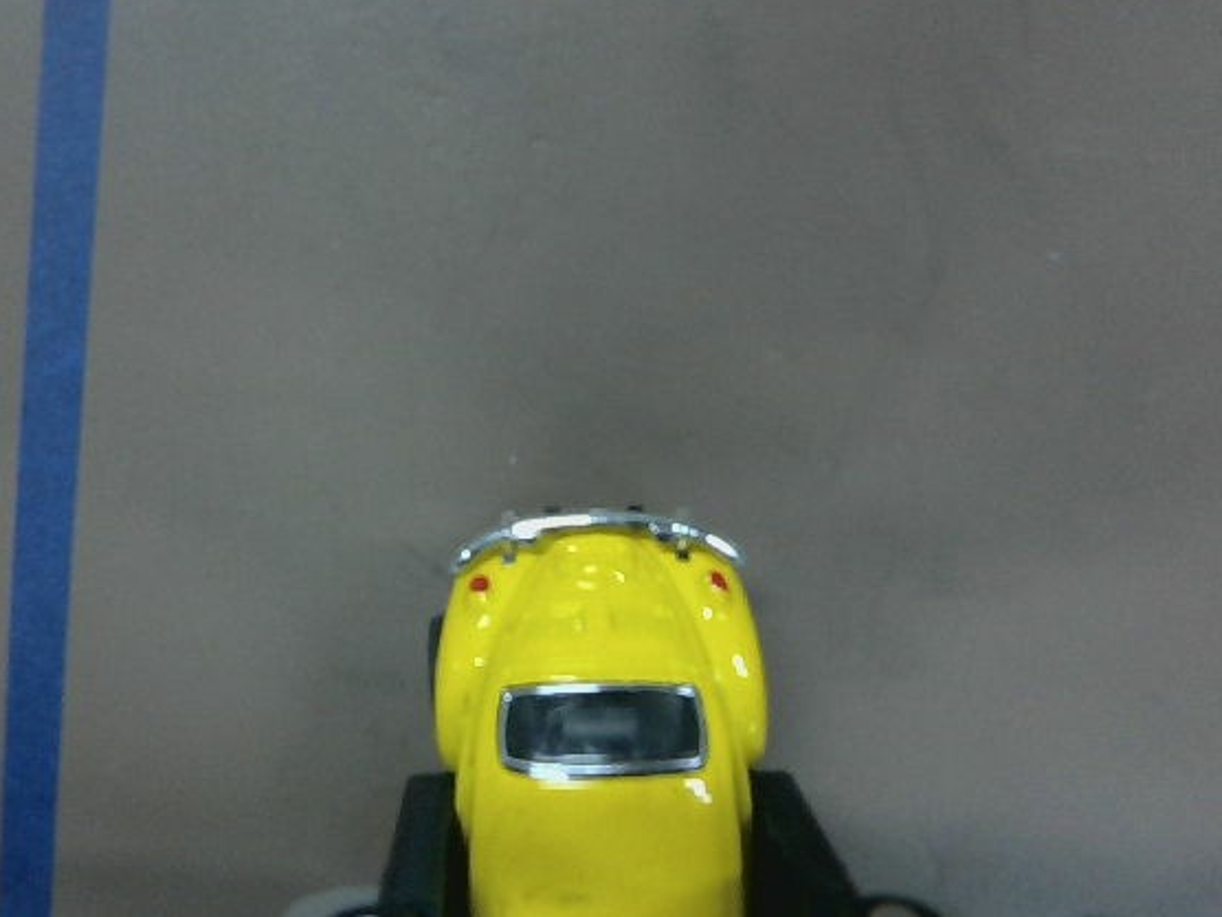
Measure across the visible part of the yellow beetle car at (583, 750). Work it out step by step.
True span ≈ 4.7 cm
Edge pixels: (440, 750), (761, 750)
Apparent span = 761 − 440 = 321 px
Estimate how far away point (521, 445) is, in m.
0.193
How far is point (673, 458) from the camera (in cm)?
19.3
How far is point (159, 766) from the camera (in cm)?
20.5
